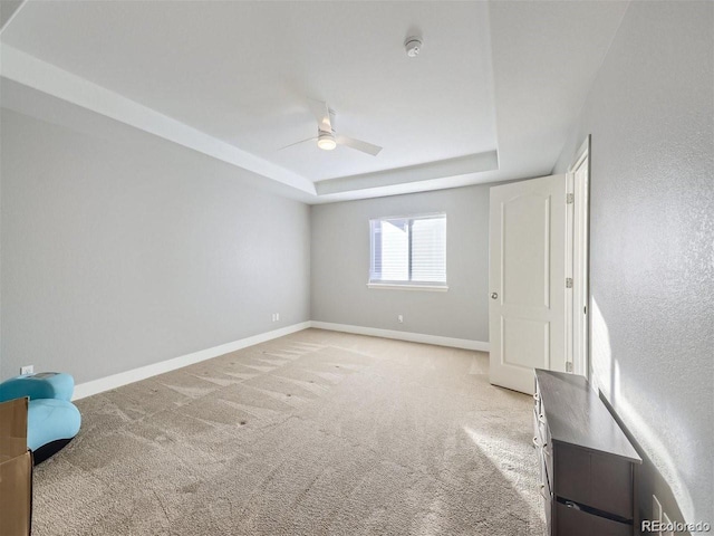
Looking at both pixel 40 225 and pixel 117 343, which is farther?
pixel 117 343

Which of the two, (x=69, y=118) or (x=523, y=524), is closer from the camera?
(x=523, y=524)

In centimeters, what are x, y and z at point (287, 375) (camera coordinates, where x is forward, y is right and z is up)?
(345, -80, -123)

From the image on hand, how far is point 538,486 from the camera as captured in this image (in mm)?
1736

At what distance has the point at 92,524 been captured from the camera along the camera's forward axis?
1483mm

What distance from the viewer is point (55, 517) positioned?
1.52 meters

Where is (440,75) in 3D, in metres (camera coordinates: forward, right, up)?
(2.26, 0.62, 1.45)

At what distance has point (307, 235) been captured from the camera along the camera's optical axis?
19.5ft

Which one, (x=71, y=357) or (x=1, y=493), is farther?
(x=71, y=357)

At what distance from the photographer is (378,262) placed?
17.8 ft

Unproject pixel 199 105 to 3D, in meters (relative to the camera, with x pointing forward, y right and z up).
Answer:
(2.74, -1.44, 1.48)

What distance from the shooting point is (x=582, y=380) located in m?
1.84

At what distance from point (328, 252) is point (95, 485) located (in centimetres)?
449

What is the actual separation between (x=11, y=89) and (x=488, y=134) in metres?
4.07

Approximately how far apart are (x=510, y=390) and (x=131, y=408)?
3599mm

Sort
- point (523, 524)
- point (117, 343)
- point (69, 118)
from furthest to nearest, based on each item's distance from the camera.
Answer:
point (117, 343), point (69, 118), point (523, 524)

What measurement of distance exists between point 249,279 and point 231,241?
25.8 inches

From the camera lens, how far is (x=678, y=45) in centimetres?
98

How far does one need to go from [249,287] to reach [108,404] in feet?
7.39

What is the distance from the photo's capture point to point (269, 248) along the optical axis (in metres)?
5.07

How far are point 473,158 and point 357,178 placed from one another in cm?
177

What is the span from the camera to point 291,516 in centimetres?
153

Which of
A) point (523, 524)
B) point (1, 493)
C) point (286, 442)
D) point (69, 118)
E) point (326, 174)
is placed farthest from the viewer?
point (326, 174)
